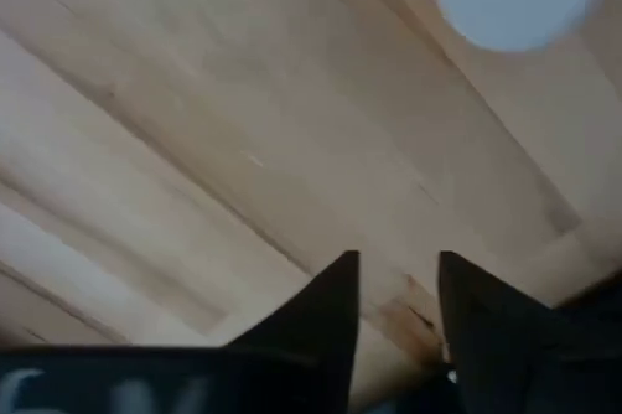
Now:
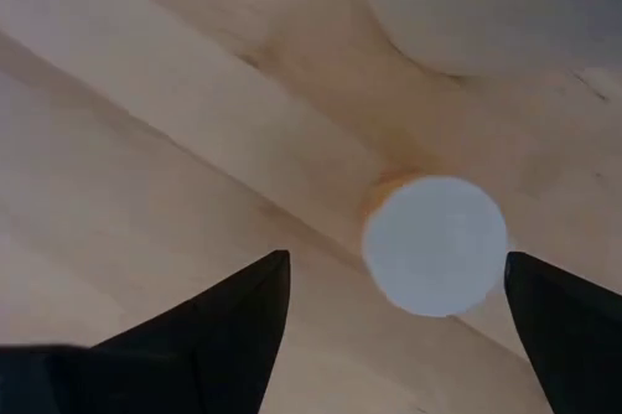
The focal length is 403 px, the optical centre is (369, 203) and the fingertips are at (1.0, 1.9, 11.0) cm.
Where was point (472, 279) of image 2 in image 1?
[536, 18]
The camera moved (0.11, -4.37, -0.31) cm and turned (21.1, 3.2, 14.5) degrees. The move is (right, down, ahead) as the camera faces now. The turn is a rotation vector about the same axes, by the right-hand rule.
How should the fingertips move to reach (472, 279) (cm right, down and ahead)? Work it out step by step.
Same point in image 1: (536, 18)
Lens distortion: small
Corrected for the turn = (536, 18) rotated by (-21.1, -3.2, -14.5) degrees = (467, 150)
Shift in y = 150 - 279 = -129 px
Pixels from centre = 150 - 203 = -53 px
Depth = (focal length × move down - pixels from centre × move ahead) / shift = (403 × (-4.37) - (-53) × (-0.31)) / (-129) = (-1761.11 - 16.43) / (-129) = -1777.54 / (-129) = 13.8 cm
Right of the camera = (x - centre x) × depth / focal length = (472 - 369) × 13.8 / 403 = 3.5 cm
Down from the camera = (y - centre y) × depth / focal length = (279 - 203) × 13.8 / 403 = 2.6 cm
From the fingertips = (right, down, depth) - fingertips = (3.5, 2.6, 13.8) - (1.0, 1.9, 11.0) = (2.5, 0.7, 2.8) cm
Between the fingers? no
